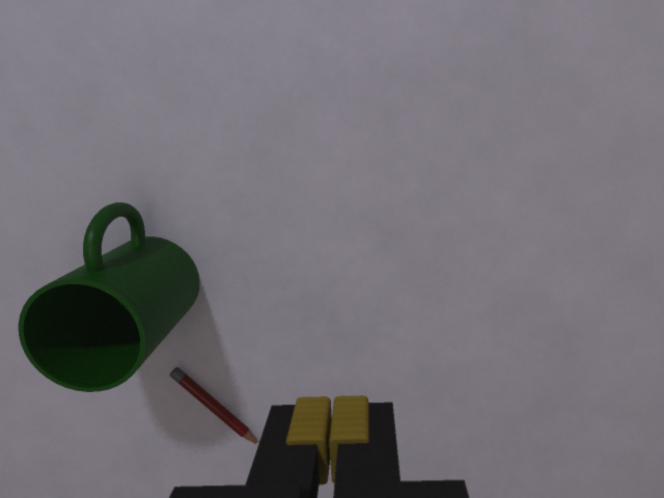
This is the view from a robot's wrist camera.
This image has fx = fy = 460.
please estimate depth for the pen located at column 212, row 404 Roughly 0.412 m from the viewpoint.
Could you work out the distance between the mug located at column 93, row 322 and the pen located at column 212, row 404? About 0.122 m, straight-line.
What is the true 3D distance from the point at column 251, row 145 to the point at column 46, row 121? That's roughly 0.154 m.
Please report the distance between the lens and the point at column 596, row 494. It's about 0.437 m away.
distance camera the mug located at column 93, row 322 Close to 0.357 m.
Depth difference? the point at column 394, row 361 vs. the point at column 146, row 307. Looks like 0.108 m.
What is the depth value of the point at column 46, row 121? Somewhere near 0.363 m.
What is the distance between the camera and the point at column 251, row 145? It's 0.362 m away.
